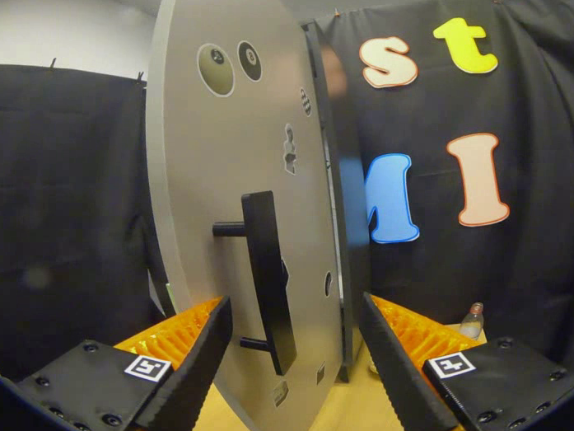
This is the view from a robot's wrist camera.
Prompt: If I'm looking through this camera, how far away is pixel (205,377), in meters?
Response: That's 0.094 m.

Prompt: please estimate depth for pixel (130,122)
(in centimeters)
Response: The camera is 105.0 cm from pixel (130,122).

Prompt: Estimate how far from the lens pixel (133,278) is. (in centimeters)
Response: It's 103.3 cm away.

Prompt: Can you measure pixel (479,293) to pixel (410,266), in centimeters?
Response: About 25.8 cm, straight-line.

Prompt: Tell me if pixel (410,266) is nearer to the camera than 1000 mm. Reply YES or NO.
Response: YES

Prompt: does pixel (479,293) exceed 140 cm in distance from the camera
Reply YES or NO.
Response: NO

